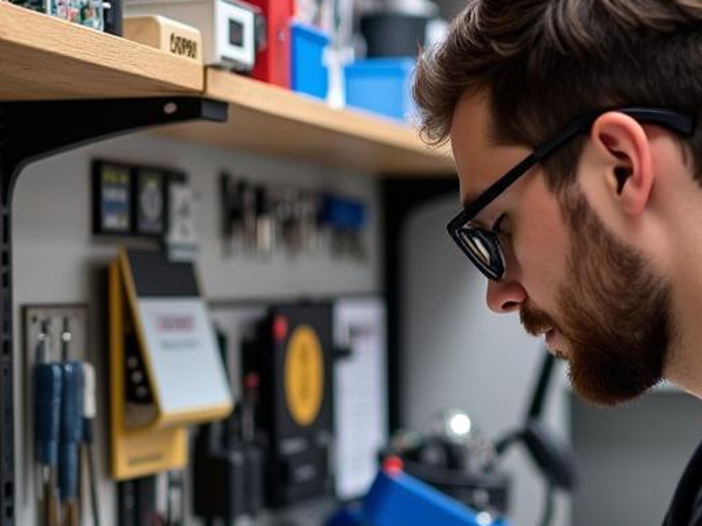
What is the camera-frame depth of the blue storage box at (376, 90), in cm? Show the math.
Edges: (344, 90), (413, 90)
Actual size across the line of sight ≈ 10.2 cm
Size in pixels = 413 - 344 = 69 px
Focal length ≈ 1670 px
Distance = focal length × actual size / size in pixels = 1670 × 10.2 / 69 = 246.9 cm
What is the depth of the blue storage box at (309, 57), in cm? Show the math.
Edges: (309, 25), (309, 97)
Actual size across the line of sight ≈ 9.0 cm
Size in pixels = 97 - 25 = 72 px
Distance = focal length × actual size / size in pixels = 1670 × 9.0 / 72 = 208.8 cm
